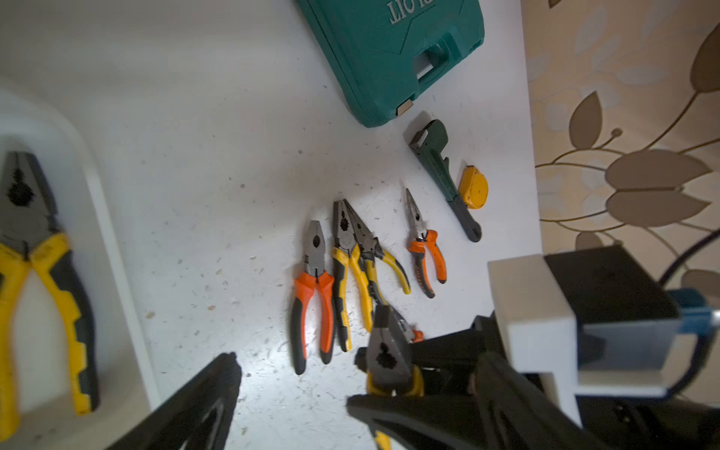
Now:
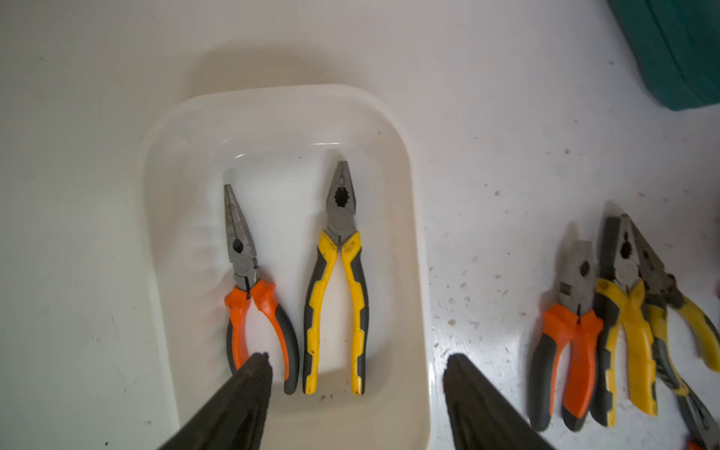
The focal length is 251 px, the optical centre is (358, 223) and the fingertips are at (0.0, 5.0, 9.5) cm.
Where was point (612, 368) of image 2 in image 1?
[345, 309]
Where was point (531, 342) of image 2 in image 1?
[289, 306]
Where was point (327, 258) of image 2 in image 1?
[5, 270]
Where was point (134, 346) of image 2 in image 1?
out of view
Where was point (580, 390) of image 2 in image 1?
[326, 332]
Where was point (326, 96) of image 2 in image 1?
out of view
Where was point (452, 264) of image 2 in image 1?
[205, 253]
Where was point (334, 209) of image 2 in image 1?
[10, 210]
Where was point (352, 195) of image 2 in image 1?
[41, 191]
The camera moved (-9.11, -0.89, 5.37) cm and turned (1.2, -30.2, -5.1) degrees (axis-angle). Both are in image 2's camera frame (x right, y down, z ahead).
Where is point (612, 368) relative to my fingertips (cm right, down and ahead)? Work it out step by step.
Match in image 1: (345, 309)
Lens distortion: small
Corrected for the turn = (345, 309) rotated by (-1.2, 30.2, 5.1) degrees = (478, 330)
Shift in x = 478 - 612 = -134 px
Pixels from centre = 478 - 358 = 120 px
Depth = (focal length * move right - pixels from centre * move ahead) / shift = (251 * (-9.11) - 120 * 5.37) / (-134) = (-2286.61 - 644.4) / (-134) = -2931.01 / (-134) = 21.9 cm
Right of the camera ~ 22.2 cm
Down from the camera ~ 11.9 cm
Offset = (right, down, depth) - fingertips = (22.2, 11.9, 21.9) - (0.0, 5.0, 9.5) = (22.2, 6.9, 12.4) cm
Between the fingers? no
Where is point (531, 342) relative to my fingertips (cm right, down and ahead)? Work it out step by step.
Match in image 1: (289, 306)
Lens distortion: small
Corrected for the turn = (289, 306) rotated by (-1.2, 30.2, 5.1) degrees = (417, 311)
Shift in x = 417 - 531 = -114 px
Pixels from centre = 417 - 358 = 59 px
Depth = (focal length * move right - pixels from centre * move ahead) / shift = (251 * (-9.11) - 59 * 5.37) / (-114) = (-2286.61 - 316.83) / (-114) = -2603.44 / (-114) = 22.8 cm
Right of the camera ~ 15.7 cm
Down from the camera ~ 10.2 cm
Offset = (right, down, depth) - fingertips = (15.7, 10.2, 22.8) - (0.0, 5.0, 9.5) = (15.7, 5.2, 13.3) cm
Between the fingers? no
